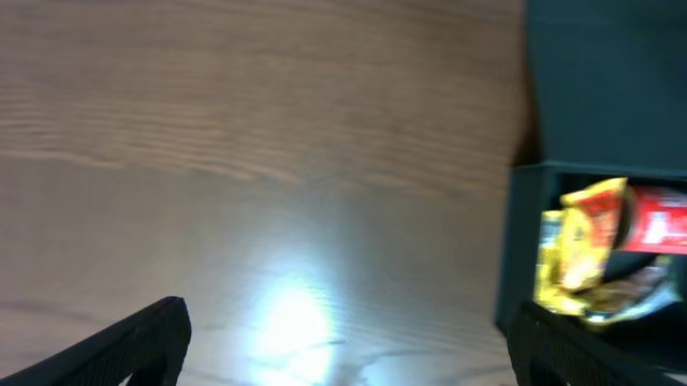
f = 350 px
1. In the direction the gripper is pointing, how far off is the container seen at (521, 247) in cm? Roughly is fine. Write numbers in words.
twenty-two centimetres
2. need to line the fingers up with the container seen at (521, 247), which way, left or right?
right
